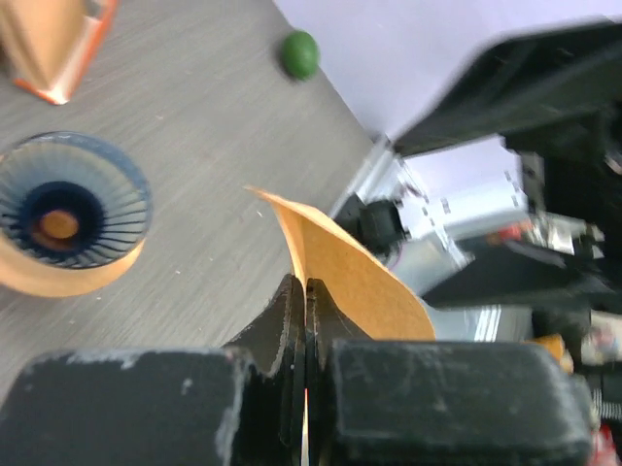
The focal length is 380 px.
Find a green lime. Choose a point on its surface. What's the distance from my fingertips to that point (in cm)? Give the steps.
Where the fingertips would meet: at (303, 281), depth ≈ 14.9 cm
Green lime: at (298, 49), depth ≈ 66.3 cm
Ahead = object depth - fingertip depth = 66.3 - 14.9 = 51.4 cm
Right of the fingertips ≈ -1.9 cm
Down from the fingertips ≈ -34.3 cm
Straight-line distance = √(ahead² + right² + down²) = √(51.4² + (-1.9)² + (-34.3)²) = 61.8 cm
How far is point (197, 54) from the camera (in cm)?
57.9
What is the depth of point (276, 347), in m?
0.078
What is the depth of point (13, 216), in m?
0.258
